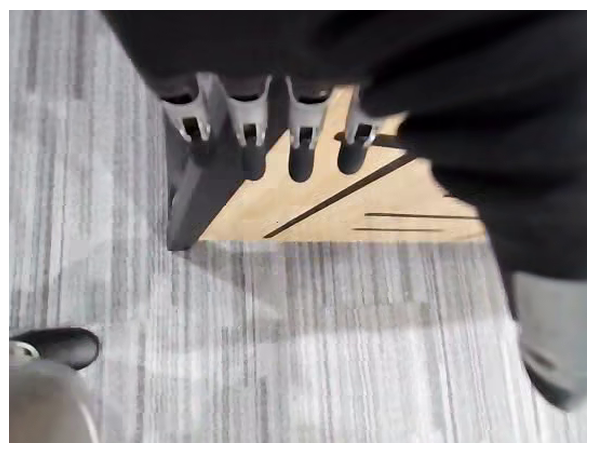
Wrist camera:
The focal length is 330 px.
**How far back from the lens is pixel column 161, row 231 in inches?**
24.1

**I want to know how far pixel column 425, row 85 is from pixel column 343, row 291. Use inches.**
28.0

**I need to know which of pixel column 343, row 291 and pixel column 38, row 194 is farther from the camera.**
pixel column 343, row 291

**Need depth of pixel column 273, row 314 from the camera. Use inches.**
26.4

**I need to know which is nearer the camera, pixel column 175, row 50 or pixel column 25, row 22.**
pixel column 175, row 50

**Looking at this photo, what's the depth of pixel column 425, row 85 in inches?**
2.5

